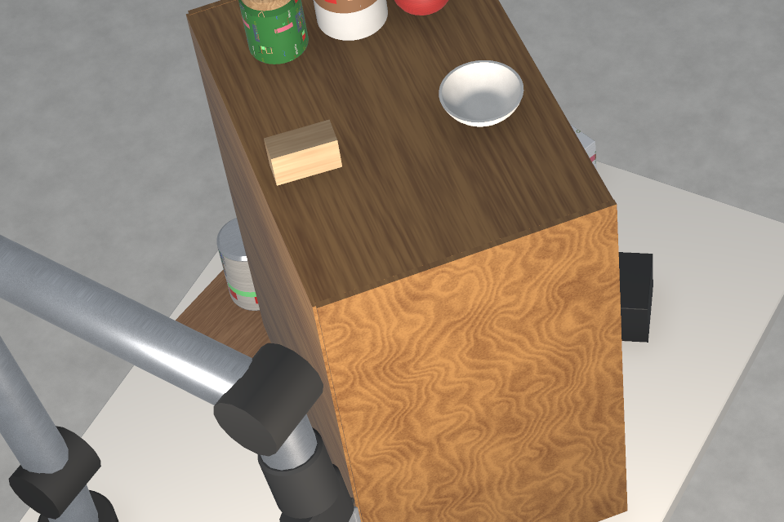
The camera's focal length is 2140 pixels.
Would the block seen at 303,152 be more than 1.4 meters from the camera in this shot?
(A) Yes
(B) No
(A) Yes
Estimate depth: the surface at 260,192.
(A) 4.68 meters
(B) 2.16 meters
(B) 2.16 meters
Of the surface at 760,245 and the bowl seen at 481,92, is the latter farther from the camera?
(A) No
(B) Yes
(A) No
In the actual world, the surface at 572,108 is how far from the bowl seen at 481,92?
(A) 3.25 meters
(B) 11.44 meters
(C) 1.74 meters
(D) 6.10 meters
(C) 1.74 meters
If I'm looking through this camera, how far away is the surface at 572,108?
(A) 6.70 meters
(B) 2.26 meters
(C) 11.54 meters
(D) 3.89 meters
(D) 3.89 meters
